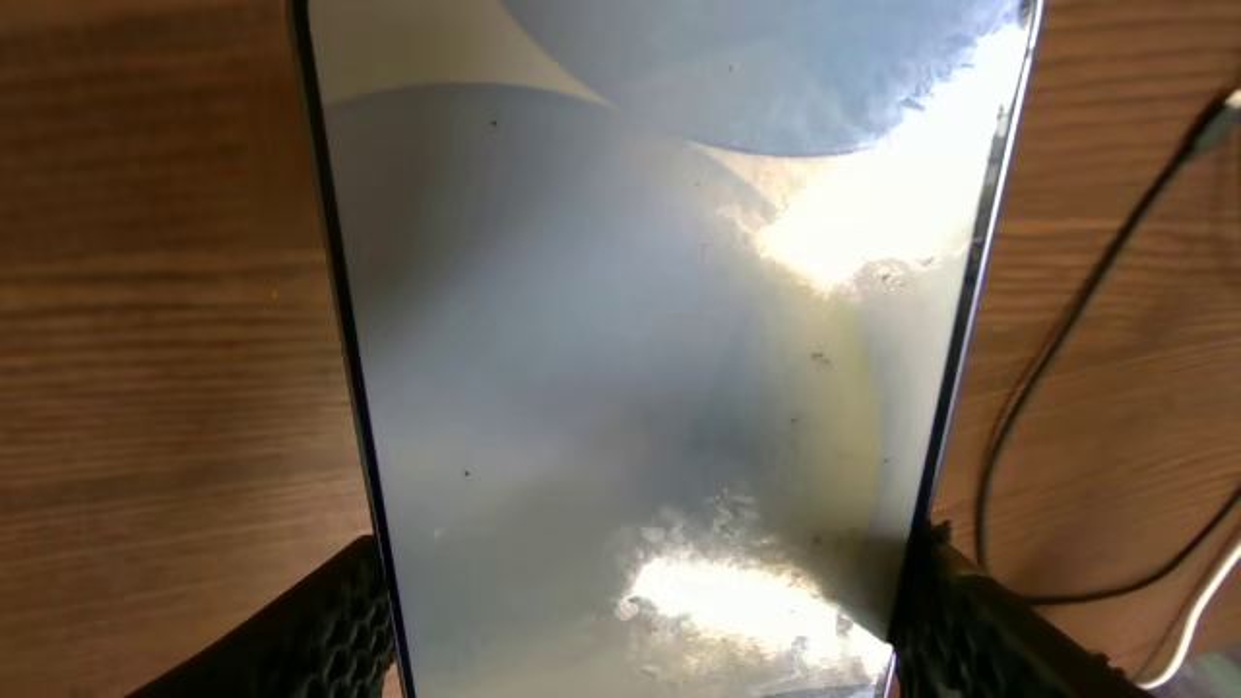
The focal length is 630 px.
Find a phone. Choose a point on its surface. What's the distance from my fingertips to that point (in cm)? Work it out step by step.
Where the fingertips would meet: pixel (616, 574), depth ≈ 9.5 cm
Phone: pixel (662, 192), depth ≈ 7.0 cm
Ahead = object depth − fingertip depth = 7.0 − 9.5 = -2.5 cm
Right of the fingertips ≈ 0.5 cm
Down from the fingertips ≈ -5.1 cm
Total distance = √(ahead² + right² + down²) = √((-2.5)² + 0.5² + (-5.1)²) = 5.7 cm
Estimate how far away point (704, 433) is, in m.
0.081
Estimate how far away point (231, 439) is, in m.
0.211
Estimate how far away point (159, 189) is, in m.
0.175
